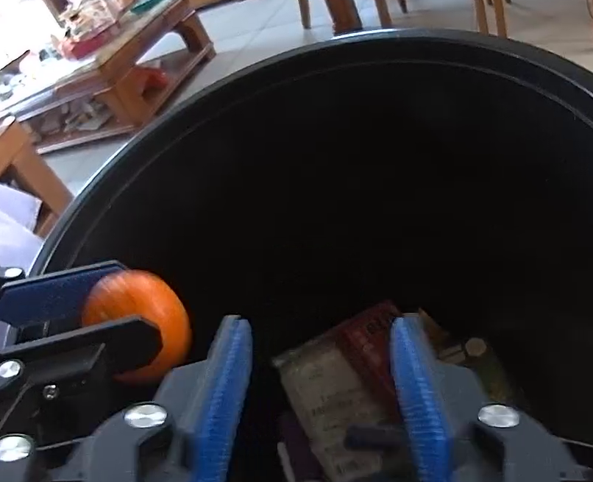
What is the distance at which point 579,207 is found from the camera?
174 millimetres

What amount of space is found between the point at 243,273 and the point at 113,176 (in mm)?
102

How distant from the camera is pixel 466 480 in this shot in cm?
6.7

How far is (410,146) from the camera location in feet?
0.778

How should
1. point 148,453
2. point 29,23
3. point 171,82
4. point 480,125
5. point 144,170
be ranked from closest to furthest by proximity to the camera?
point 148,453, point 480,125, point 144,170, point 171,82, point 29,23

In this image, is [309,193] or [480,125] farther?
[309,193]

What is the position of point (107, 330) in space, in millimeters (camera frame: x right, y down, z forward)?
(-65, 31, 146)

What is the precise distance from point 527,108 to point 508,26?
5.709 ft

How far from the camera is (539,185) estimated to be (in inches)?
7.59

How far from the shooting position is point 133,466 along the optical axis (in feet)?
0.215

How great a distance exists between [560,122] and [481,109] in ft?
0.137

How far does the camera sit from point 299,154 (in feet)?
0.861

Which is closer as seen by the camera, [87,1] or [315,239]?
[315,239]

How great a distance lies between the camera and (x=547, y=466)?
0.062m

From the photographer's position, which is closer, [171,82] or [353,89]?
[353,89]

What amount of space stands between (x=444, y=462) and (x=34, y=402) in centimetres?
11.6

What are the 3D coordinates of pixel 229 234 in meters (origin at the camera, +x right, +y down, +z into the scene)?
(-0.042, -0.004, 0.282)

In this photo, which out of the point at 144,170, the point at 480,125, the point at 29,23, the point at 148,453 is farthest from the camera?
the point at 29,23

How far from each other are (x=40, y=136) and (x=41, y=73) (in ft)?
1.598

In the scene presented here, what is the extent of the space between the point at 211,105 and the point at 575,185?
19.5cm

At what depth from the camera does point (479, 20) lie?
146.3 cm

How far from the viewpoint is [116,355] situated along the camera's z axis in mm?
149

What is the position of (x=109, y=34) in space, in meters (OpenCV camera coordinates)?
(-0.911, -0.984, 1.911)
